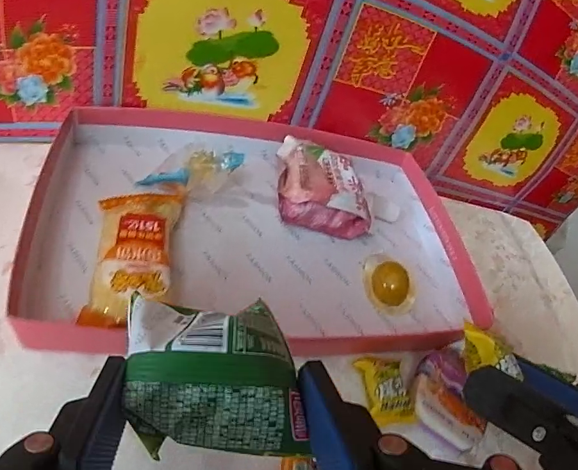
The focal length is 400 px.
In this image, the depth of the point at <311, 154> is roughly 28cm.
In this image, the depth of the point at <173, 25> is roughly 22cm.
Behind the point at <182, 70>, at a greater camera distance, sits the point at <498, 229>, by 13cm.
In the depth comparison of the point at <22, 255> and the point at <355, 302>, the closer one is the point at <22, 255>.
The point at <367, 453> has a depth from the camera of 8cm.
